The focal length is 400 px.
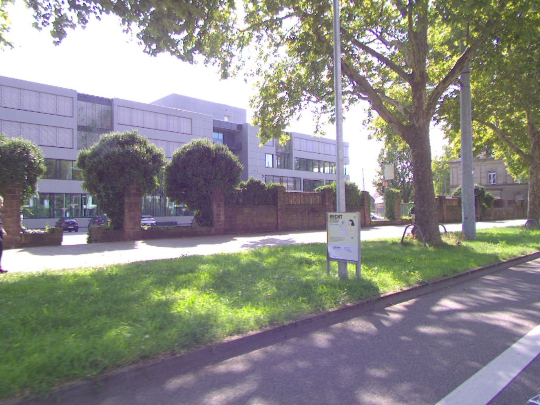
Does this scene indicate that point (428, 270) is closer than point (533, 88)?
Yes

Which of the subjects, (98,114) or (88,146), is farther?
(98,114)

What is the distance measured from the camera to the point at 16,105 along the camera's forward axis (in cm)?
4238

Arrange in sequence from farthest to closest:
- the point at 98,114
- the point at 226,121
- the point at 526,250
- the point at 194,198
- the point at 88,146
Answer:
the point at 226,121 > the point at 98,114 > the point at 194,198 > the point at 88,146 > the point at 526,250

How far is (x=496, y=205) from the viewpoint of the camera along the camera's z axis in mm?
51212

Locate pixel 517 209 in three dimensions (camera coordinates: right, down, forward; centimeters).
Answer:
(3183, 79, 5743)

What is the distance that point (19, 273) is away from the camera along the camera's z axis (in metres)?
7.33

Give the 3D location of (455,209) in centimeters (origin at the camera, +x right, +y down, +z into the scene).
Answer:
(1784, 68, 4222)

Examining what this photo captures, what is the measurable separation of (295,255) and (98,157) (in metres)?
9.87

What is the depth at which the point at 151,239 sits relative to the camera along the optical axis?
52.3 ft

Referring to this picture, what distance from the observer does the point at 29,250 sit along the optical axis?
37.8ft

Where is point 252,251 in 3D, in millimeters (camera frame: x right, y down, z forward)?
(-507, 1337, 11412)

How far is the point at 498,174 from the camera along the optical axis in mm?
73288

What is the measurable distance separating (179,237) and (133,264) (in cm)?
863

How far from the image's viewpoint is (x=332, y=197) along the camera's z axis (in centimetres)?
2676

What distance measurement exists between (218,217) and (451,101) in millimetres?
18185

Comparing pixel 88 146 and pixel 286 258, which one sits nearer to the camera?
pixel 286 258

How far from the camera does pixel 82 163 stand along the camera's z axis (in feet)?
53.7

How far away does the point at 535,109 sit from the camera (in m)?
22.1

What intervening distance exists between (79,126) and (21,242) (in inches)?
1560

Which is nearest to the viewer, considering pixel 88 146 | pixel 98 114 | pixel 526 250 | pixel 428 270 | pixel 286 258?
pixel 428 270

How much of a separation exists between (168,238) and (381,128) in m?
17.2

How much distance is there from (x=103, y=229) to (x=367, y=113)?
15023 mm
